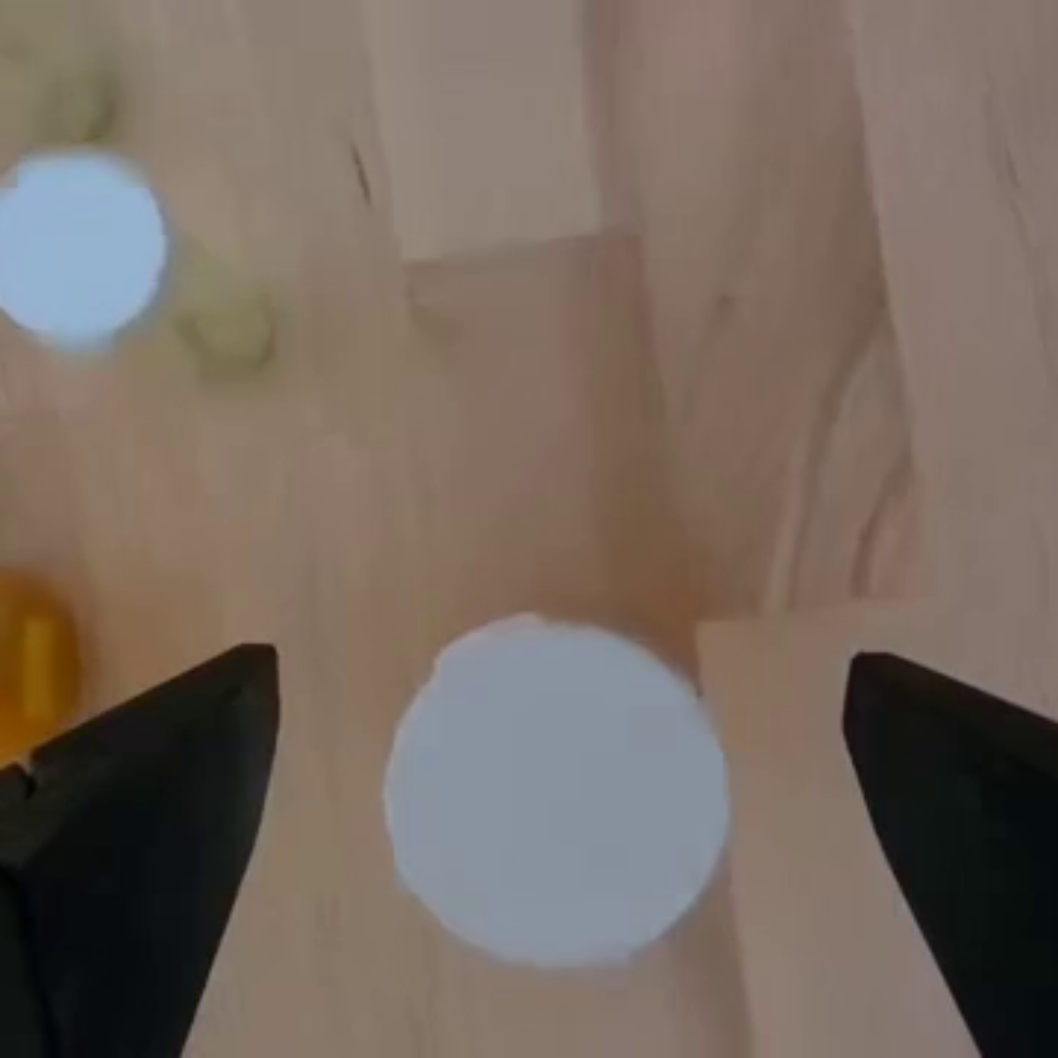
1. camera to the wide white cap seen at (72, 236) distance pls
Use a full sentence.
Relative to the camera, the wide white cap seen at (72, 236) sits at a depth of 13.1 cm.
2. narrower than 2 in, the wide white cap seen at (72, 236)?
Yes
